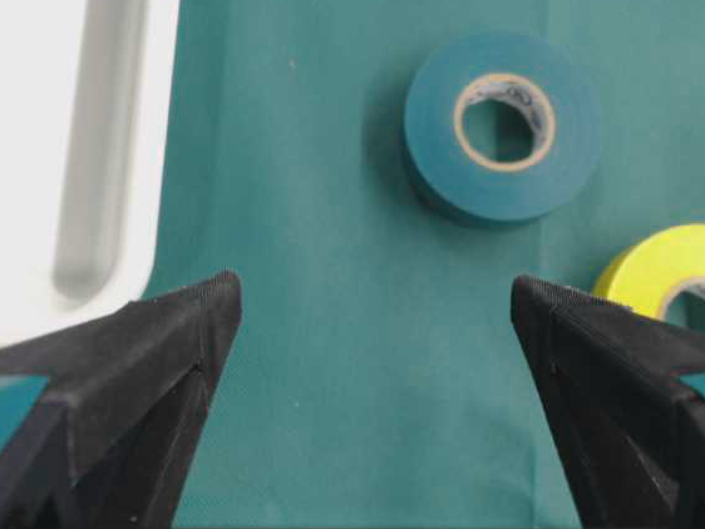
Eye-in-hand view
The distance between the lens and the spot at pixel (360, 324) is 28.1 cm.
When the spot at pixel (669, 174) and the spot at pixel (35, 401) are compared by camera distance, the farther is the spot at pixel (669, 174).
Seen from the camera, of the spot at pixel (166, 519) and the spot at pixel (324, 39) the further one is the spot at pixel (324, 39).
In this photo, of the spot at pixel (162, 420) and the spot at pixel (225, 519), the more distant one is the spot at pixel (225, 519).
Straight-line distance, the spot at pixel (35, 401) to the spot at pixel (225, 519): 18.3 cm.
